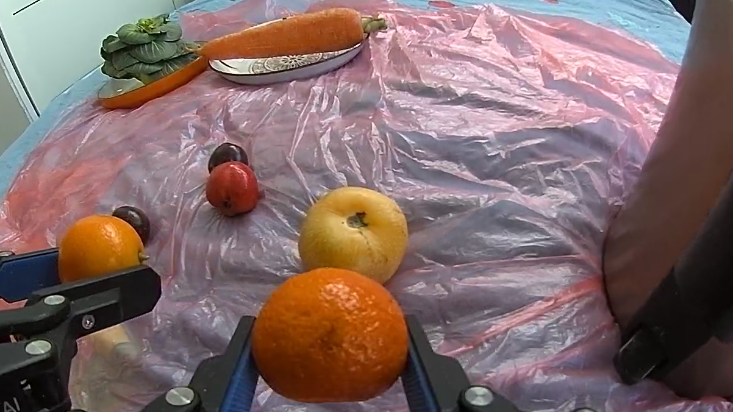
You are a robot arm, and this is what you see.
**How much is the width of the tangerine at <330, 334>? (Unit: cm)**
Around 4.2 cm, I'd say.

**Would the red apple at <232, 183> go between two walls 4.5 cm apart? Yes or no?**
yes

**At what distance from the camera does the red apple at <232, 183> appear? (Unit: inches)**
It's roughly 8.6 in from the lens.

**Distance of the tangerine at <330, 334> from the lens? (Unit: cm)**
Somewhere near 8.9 cm.

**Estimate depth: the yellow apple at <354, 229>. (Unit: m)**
It's roughly 0.168 m from the lens.

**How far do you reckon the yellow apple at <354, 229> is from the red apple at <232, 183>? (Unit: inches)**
Roughly 3.5 in in a straight line.

